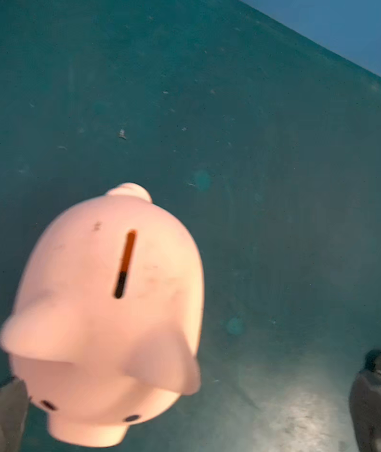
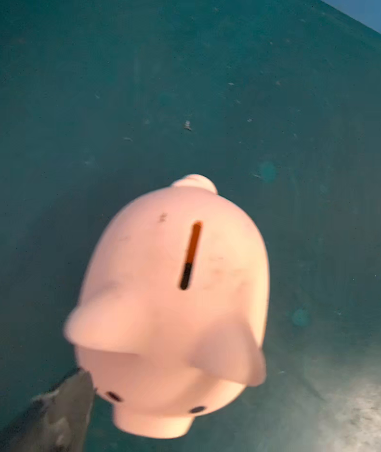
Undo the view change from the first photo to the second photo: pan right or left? Right
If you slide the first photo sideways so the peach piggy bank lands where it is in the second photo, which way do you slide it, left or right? Right
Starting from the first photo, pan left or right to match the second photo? Left
